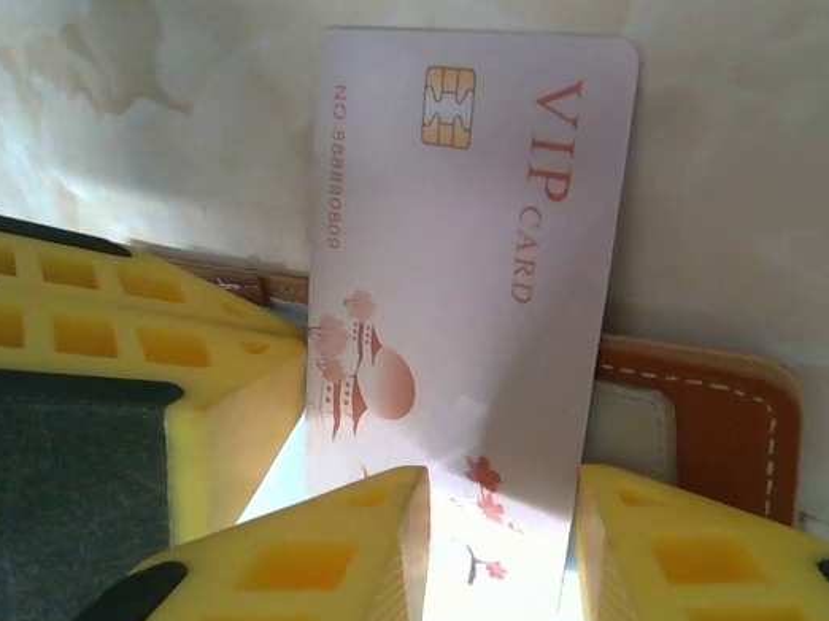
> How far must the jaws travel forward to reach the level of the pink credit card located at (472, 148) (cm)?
Still 2.2 centimetres.
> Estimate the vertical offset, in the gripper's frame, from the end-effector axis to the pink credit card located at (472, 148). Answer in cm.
It's 4.7 centimetres up.
